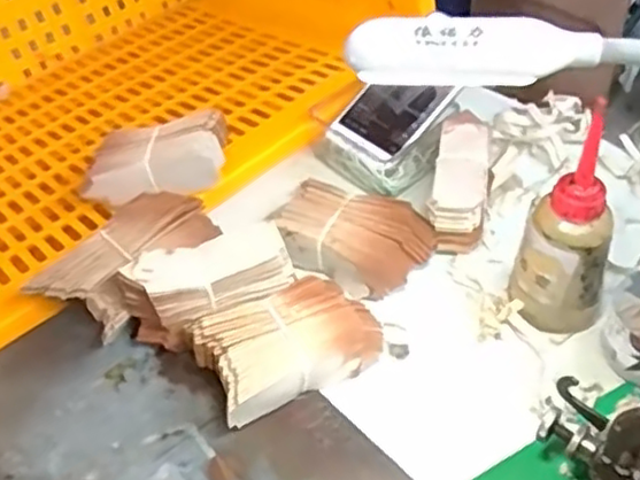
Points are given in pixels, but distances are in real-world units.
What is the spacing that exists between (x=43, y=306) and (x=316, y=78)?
0.34 metres

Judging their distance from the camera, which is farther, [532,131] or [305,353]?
[532,131]

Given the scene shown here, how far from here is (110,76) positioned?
820 millimetres

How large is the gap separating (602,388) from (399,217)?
190 mm

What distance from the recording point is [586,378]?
50.1cm

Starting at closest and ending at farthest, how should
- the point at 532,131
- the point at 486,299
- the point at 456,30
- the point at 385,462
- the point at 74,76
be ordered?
the point at 456,30 → the point at 385,462 → the point at 486,299 → the point at 532,131 → the point at 74,76

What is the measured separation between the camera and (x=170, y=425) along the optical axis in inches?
20.18

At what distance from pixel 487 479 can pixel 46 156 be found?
0.51 metres

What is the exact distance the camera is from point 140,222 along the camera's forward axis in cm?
54.9

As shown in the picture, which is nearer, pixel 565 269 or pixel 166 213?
pixel 565 269

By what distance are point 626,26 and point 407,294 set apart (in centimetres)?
125.2

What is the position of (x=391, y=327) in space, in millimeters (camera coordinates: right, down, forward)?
(52, 65, 546)

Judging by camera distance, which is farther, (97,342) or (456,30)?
(97,342)

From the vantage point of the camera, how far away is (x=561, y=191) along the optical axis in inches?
18.34

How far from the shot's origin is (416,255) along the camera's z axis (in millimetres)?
566

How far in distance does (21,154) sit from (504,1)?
4.112 ft

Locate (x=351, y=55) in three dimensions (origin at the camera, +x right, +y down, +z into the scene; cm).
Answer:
(1.1, -6.5, 26.4)

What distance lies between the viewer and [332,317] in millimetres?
511

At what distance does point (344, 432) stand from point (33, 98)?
55.9cm

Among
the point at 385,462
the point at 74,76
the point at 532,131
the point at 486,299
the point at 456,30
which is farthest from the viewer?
the point at 74,76

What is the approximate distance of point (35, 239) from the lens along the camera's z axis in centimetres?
62.8

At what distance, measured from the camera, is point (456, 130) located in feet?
1.97

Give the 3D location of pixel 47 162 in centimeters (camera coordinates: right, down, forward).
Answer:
(-25.7, -7.3, 72.0)
